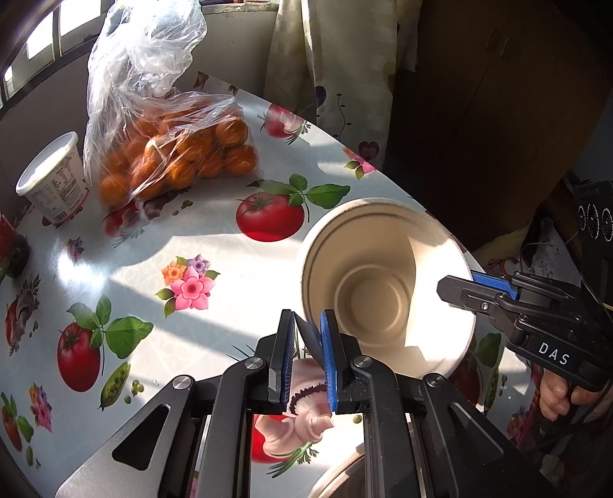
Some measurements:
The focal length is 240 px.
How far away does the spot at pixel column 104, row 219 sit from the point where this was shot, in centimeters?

20.0 cm

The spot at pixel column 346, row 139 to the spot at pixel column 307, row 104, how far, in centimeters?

21.3 cm

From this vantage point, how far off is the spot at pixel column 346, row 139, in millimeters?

409 mm

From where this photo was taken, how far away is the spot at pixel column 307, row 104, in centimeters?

51.6 cm

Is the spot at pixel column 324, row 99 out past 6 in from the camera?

yes

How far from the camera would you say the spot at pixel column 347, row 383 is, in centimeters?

7.3 cm

